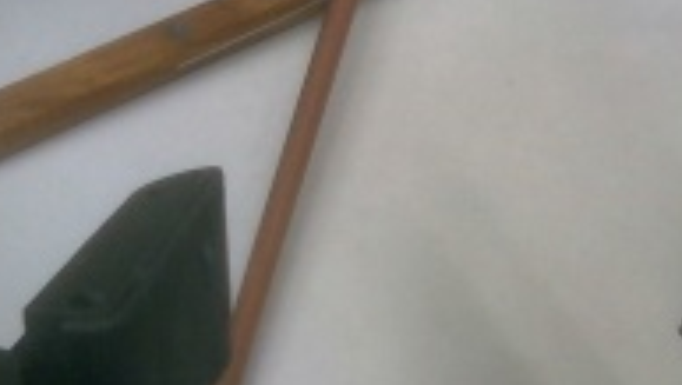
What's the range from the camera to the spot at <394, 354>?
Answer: 16.7 cm.
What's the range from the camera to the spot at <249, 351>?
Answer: 17.2 cm.
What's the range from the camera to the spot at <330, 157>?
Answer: 19.1 cm.
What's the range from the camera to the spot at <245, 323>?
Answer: 17.2 cm.
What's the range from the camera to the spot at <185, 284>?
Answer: 8.5 cm.
